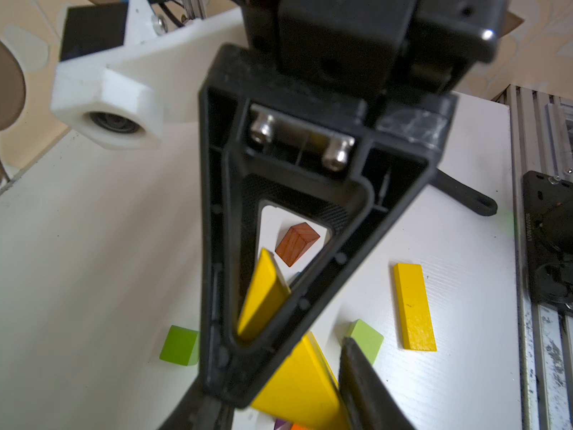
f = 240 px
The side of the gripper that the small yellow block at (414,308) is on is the right.
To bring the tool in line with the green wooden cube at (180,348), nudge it left.
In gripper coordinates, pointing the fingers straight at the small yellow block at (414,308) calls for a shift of 14.4 cm to the right and 12.5 cm down.
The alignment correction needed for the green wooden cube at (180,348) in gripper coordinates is 10.9 cm to the left and 13.3 cm down.
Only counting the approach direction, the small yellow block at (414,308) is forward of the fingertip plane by 13.7 cm.
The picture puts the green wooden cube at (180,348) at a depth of 24.1 cm.
